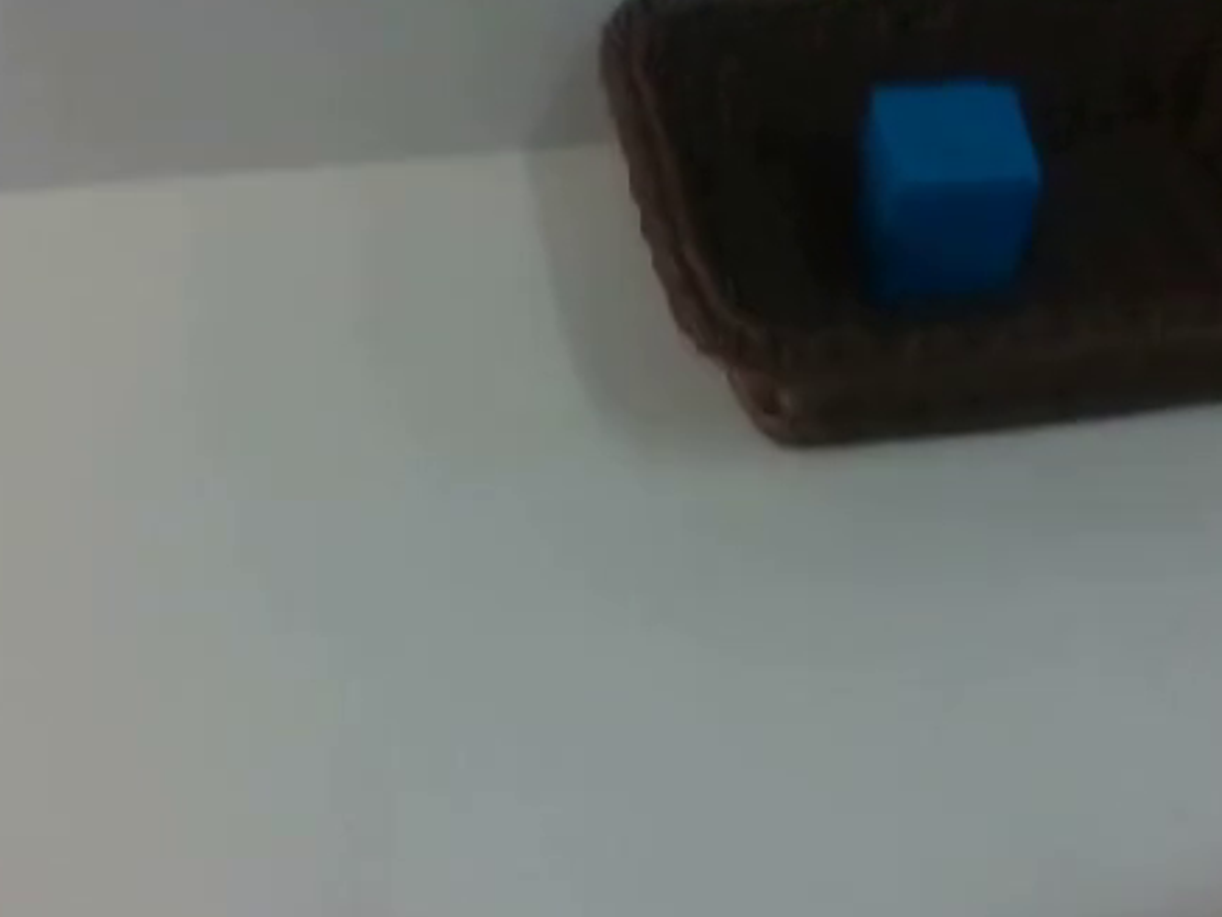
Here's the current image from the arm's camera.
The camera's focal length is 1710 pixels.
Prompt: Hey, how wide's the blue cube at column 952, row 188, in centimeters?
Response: 5.8 cm

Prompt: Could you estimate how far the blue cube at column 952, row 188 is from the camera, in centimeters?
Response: 56.0 cm

